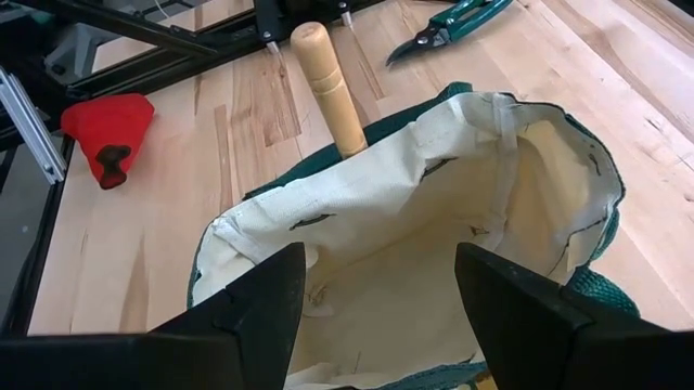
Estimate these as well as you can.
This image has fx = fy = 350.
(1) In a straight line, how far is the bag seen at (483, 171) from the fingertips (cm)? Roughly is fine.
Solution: 12
